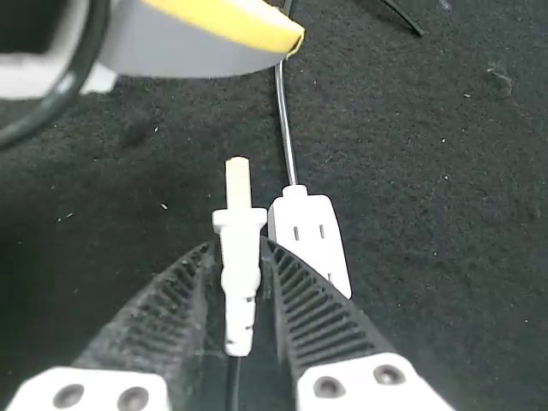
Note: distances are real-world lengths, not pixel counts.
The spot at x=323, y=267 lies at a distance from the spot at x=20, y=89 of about 132 mm.
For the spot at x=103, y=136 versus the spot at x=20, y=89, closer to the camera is the spot at x=20, y=89.
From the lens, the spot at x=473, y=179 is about 225 mm away.
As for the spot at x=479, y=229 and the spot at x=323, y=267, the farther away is the spot at x=479, y=229.
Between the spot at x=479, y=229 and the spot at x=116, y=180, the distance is 191 mm.
